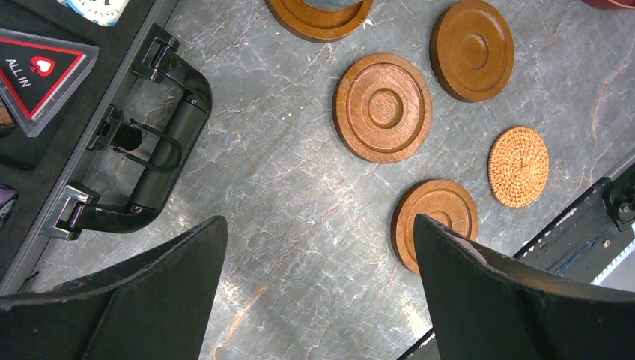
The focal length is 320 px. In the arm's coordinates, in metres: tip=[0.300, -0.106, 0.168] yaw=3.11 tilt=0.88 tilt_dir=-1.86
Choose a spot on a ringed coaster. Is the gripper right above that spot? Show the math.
Ringed coaster: pixel (382, 112)
Spot straight below the gripper: (268, 194)
Offset right in the image ≈ 0.115 m
Offset up in the image ≈ 0.081 m
Image right, in the arm's axes = (cos(yaw), sin(yaw)) = (cos(3.11), sin(3.11)) = (-1.000, 0.032)
Image up, in the arm's axes = (-sin(yaw), cos(yaw)) = (-0.032, -1.000)
Move = offset right * image right + offset up * image up = 0.115 * (-1.000, 0.032) + 0.081 * (-0.032, -1.000) = (-0.118, -0.077) m
Goal = tip + move = (0.300, -0.106) + (-0.118, -0.077) = (0.182, -0.183) m
Distance to move = sqrt((-0.118)^2 + (-0.077)^2) = 0.141 m
Lined up (within 0.02 m)? 0.141 >= 0.02, so no
